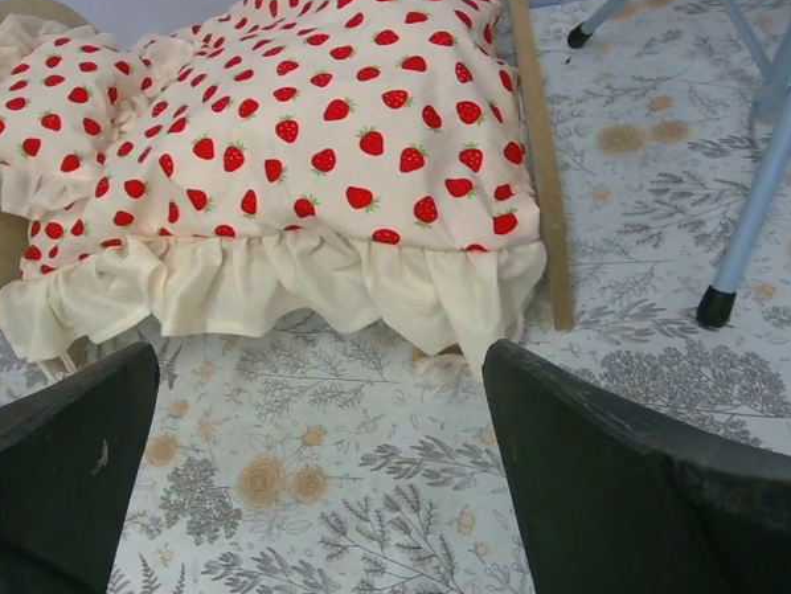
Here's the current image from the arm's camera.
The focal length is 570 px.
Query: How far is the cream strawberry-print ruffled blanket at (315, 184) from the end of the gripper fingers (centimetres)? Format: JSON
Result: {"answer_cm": 23.1}
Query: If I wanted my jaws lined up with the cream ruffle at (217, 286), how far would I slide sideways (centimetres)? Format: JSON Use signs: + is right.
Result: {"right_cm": -7.7}
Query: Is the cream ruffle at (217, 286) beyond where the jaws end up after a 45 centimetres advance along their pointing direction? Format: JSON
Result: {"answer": false}
